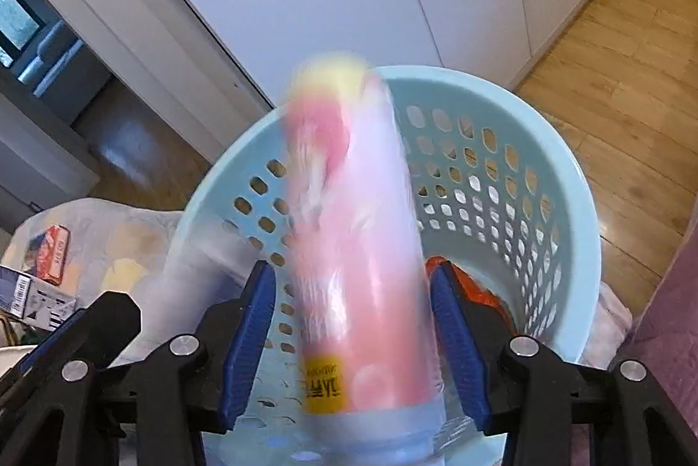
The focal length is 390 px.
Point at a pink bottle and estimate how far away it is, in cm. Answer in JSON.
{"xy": [372, 364], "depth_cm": 8.6}
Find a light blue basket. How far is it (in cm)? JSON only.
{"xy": [503, 200], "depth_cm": 26.6}
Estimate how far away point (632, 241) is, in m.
0.714
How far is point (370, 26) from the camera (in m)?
0.633
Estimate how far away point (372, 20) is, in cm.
62.8
